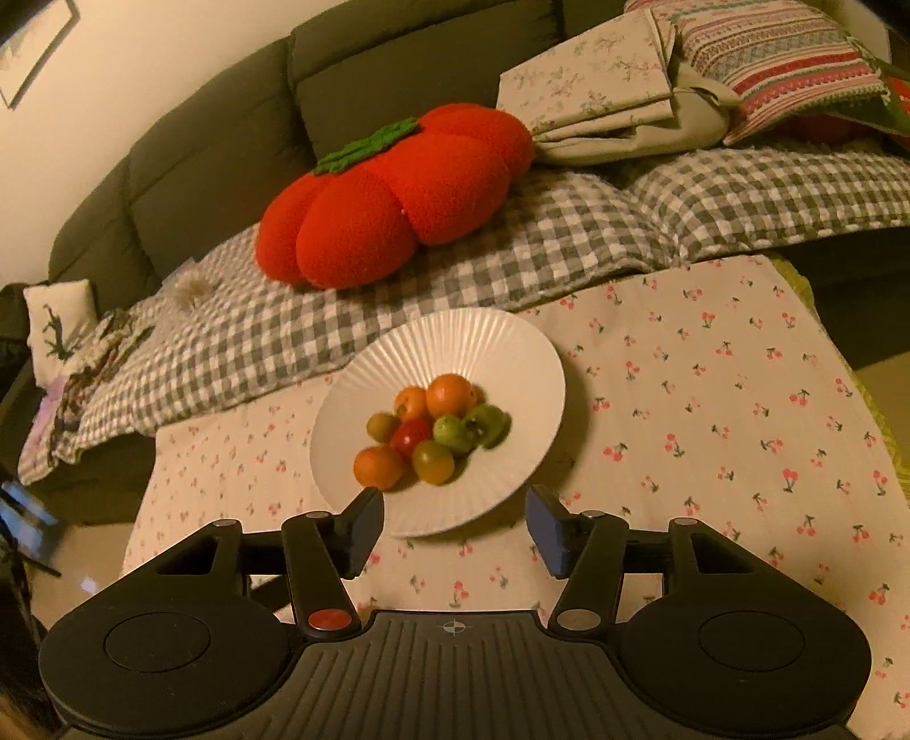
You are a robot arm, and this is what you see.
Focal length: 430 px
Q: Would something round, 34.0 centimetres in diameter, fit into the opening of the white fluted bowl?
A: no
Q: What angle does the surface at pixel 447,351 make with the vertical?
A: 61°
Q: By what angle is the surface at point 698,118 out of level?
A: 74°
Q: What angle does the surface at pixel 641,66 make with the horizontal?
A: 35°
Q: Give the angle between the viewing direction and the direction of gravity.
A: 48°
